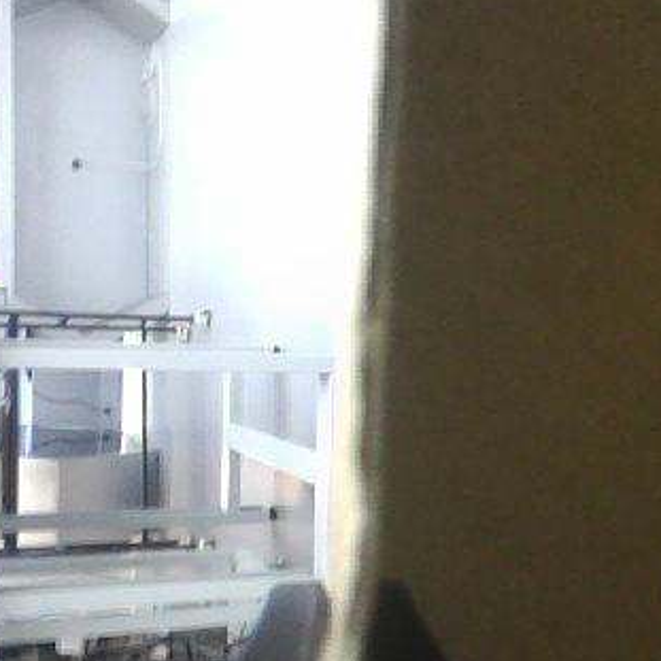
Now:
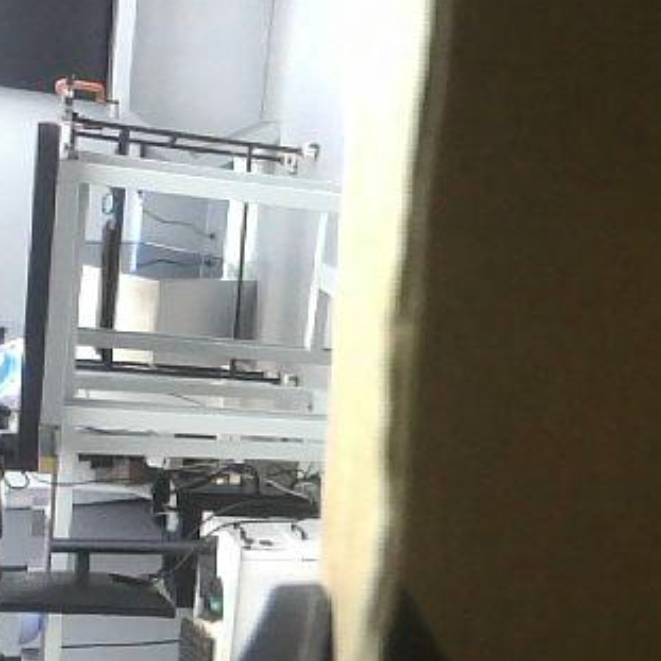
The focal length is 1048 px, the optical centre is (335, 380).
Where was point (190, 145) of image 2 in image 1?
[81, 324]
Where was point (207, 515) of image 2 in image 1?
out of view
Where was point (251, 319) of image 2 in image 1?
[158, 489]
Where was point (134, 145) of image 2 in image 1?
[23, 330]
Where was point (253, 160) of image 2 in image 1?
[146, 332]
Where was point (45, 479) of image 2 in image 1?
out of view
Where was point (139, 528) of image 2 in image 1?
out of view
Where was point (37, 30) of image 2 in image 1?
out of view
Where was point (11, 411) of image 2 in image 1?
out of view
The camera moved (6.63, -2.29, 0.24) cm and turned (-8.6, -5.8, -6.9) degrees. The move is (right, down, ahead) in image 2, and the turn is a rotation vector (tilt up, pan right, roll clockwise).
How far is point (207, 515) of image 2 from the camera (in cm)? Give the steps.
In image 1: out of view, so can't triangulate
Depth ≈ 353.0 cm
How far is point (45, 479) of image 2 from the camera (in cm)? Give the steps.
In image 1: out of view, so can't triangulate
Depth ≈ 346.6 cm
